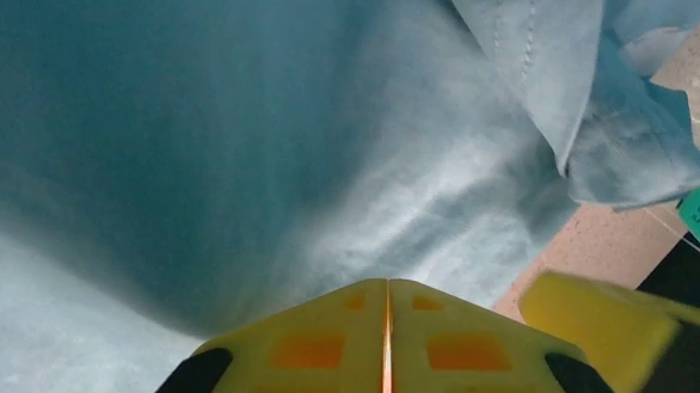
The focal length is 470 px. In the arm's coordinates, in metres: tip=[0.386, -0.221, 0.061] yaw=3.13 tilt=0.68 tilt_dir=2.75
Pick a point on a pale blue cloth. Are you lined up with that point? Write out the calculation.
Pale blue cloth: pixel (301, 72)
Spot straight below the gripper: (313, 209)
Gap right in the picture ≈ 0.005 m (measured parallel to the ground, though from here the point appears left of the landing spot)
Gap up in the picture ≈ 0.035 m
Picture right, in the arm's axes = (cos(yaw), sin(yaw)) = (cos(3.13), sin(3.13)) = (-1.000, 0.012)
Picture up, in the arm's axes = (-sin(yaw), cos(yaw)) = (-0.012, -1.000)
Move = gap right × picture right + gap up × picture up = 0.005 × (-1.000, 0.012) + 0.035 × (-0.012, -1.000) = (-0.005, -0.035) m
Target = tip + move = (0.386, -0.221) + (-0.005, -0.035) = (0.381, -0.256) m
Distance to move = √((-0.005)² + (-0.035)²) = 0.035 m
Lined up (within 0.02 m)? 0.035 ≥ 0.02, so no
